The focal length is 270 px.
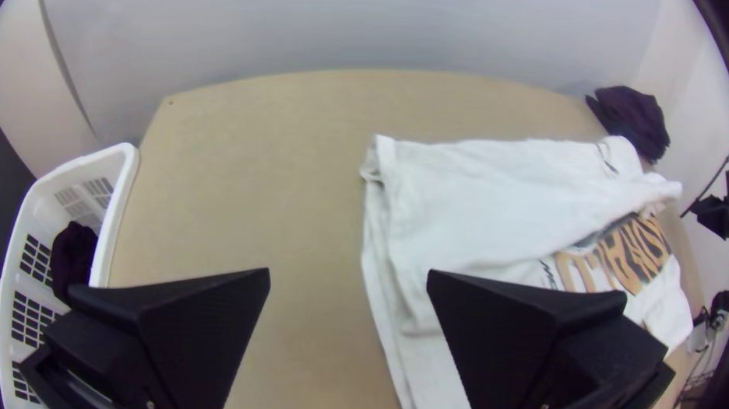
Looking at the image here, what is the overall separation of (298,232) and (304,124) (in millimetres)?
148

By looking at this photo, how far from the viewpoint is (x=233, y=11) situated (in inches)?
14.20

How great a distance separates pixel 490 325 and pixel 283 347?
0.162m

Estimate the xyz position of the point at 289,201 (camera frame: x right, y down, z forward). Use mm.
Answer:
(-71, -3, 248)

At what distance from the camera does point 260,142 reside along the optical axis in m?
0.289

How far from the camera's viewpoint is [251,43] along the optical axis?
42.8 centimetres

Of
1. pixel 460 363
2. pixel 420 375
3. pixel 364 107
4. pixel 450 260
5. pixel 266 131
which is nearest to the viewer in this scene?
pixel 460 363

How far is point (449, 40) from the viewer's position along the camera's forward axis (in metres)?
0.496

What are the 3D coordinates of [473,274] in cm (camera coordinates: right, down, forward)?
(9.2, 5.8, 20.6)

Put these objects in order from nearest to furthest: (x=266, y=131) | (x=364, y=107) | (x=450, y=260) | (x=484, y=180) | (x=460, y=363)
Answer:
1. (x=460, y=363)
2. (x=450, y=260)
3. (x=484, y=180)
4. (x=266, y=131)
5. (x=364, y=107)

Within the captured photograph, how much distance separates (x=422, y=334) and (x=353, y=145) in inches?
8.23

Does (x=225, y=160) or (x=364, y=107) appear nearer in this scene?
(x=225, y=160)

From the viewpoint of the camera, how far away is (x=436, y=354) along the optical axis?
180mm

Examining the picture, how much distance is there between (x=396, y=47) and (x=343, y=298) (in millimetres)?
513

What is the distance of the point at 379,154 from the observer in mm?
244

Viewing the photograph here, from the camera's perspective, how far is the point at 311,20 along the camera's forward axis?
16.57 inches

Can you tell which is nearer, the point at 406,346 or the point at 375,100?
the point at 406,346

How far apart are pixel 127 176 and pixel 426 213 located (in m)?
0.346

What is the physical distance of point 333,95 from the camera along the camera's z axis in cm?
35.3

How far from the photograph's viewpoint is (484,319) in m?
0.068

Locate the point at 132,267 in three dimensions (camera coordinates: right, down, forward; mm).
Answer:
(-228, 62, 186)

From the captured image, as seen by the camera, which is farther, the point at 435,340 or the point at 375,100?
the point at 375,100

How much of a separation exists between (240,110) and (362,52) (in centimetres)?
30.8
